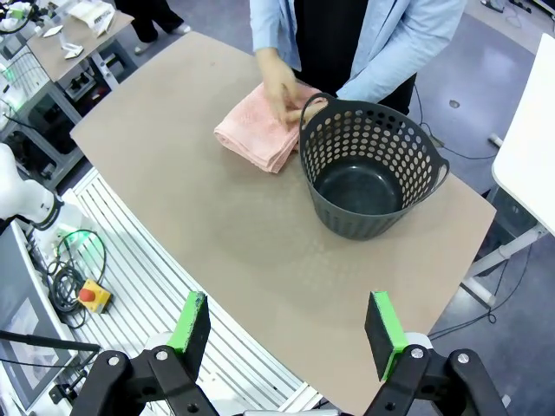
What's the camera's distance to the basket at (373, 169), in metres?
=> 0.717
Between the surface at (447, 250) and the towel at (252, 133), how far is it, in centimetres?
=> 53.0
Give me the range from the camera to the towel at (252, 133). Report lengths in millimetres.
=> 732
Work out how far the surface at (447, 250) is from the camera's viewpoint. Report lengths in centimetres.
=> 63.6
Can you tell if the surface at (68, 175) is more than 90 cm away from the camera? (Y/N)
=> Y
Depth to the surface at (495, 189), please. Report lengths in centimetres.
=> 117.7
